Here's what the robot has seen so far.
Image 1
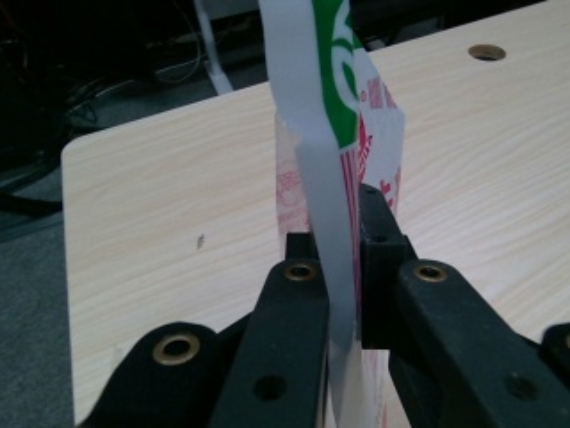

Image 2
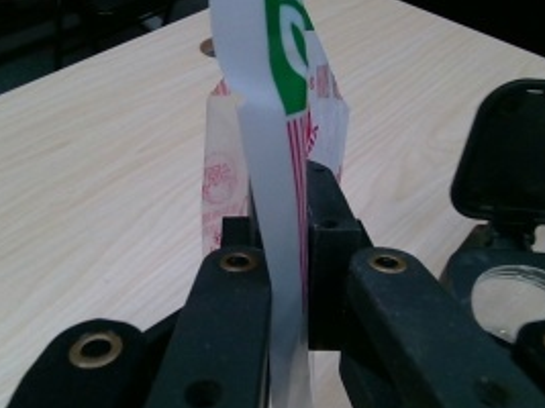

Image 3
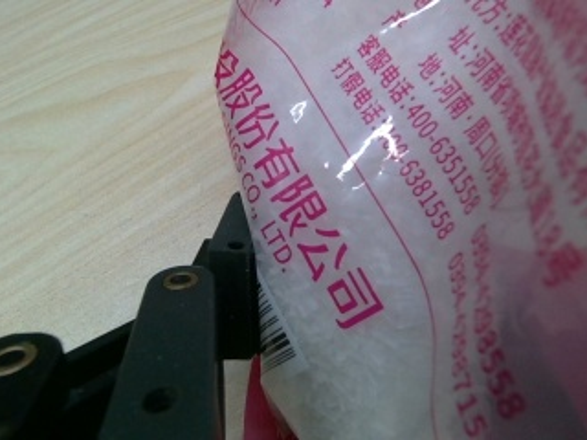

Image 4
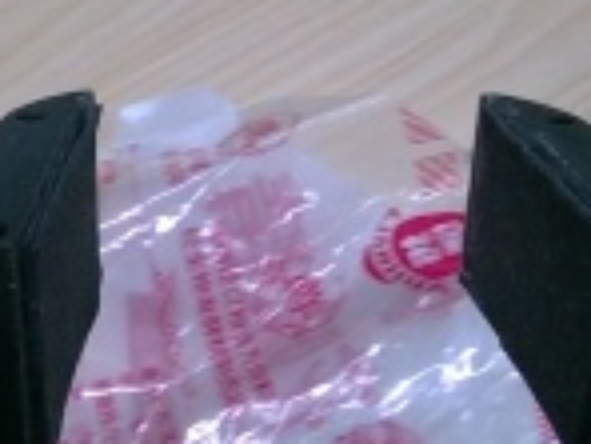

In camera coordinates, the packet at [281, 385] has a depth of 0.175 m.
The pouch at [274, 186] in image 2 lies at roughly 0.072 m from the camera.
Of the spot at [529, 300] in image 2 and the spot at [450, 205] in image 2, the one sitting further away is the spot at [450, 205] in image 2.
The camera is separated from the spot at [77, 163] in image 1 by 0.433 m.
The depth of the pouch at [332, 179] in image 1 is 0.069 m.
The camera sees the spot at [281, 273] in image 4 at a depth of 0.189 m.
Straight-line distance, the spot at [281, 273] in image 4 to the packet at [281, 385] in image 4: 0.026 m.
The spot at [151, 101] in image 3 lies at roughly 0.149 m from the camera.
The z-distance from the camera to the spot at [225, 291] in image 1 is 0.308 m.
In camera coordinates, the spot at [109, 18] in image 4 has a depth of 0.293 m.
